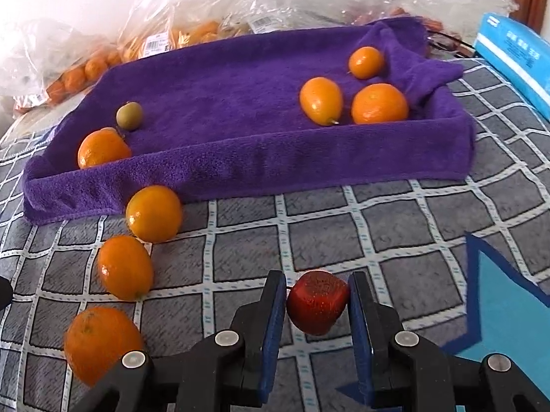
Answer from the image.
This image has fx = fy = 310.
Q: With the camera looking straight north, which compass direction, west or east, leads from the blue tissue pack toward the oval orange fruit @ (379, 102)?
A: West.
Q: If you cut the photo vertically between the oval orange fruit @ (379, 102) and the blue tissue pack, would the blue tissue pack be on the right-hand piece?
A: Yes.
Q: Relative to the red strawberry @ (317, 298), does the oval orange fruit @ (379, 102) belong to the foreground or the background of the shot?
A: The background.
